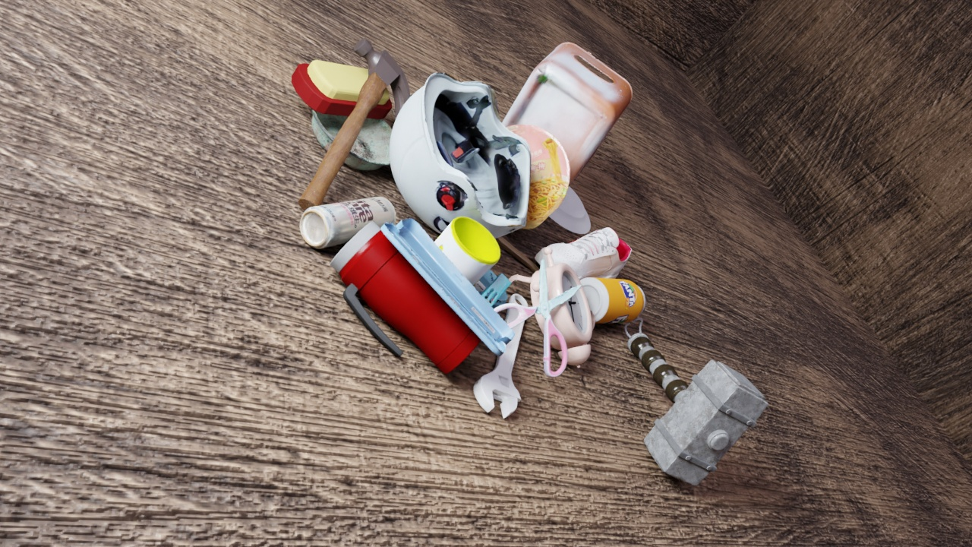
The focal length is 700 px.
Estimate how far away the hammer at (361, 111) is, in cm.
99.6
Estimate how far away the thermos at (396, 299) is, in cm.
86.7
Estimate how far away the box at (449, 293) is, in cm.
85.9
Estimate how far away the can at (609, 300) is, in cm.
123.0
